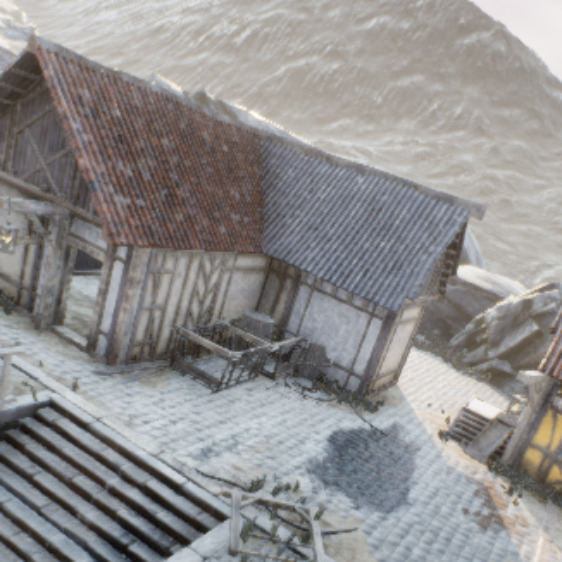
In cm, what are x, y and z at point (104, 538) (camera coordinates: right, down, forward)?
(-284, 419, 868)

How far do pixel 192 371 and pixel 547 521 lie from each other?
9.07 meters

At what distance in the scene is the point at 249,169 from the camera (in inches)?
681

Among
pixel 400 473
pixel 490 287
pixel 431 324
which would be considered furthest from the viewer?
pixel 490 287

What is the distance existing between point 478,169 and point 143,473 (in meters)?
79.5

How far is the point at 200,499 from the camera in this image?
29.3ft

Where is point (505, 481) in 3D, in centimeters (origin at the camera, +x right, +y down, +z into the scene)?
(575, 512, 1298)

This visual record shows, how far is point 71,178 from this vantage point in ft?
41.9

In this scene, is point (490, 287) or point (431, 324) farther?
point (490, 287)

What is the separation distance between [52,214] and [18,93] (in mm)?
2765

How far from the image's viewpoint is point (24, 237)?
1312 centimetres

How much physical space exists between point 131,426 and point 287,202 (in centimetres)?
861

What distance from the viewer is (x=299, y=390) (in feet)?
48.5

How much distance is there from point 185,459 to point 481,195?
6999 cm

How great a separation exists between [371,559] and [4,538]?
19.5 feet

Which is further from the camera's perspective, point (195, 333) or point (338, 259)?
point (338, 259)

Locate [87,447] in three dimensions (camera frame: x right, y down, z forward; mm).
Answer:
(-3435, 3023, 9889)

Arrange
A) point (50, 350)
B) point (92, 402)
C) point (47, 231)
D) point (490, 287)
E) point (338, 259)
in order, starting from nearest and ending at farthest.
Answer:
point (92, 402), point (50, 350), point (47, 231), point (338, 259), point (490, 287)

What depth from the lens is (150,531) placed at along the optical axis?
28.2 feet

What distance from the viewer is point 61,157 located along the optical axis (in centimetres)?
1295

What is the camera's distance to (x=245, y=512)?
879cm

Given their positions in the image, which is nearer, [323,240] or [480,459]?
[480,459]

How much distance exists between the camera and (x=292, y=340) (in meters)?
15.2
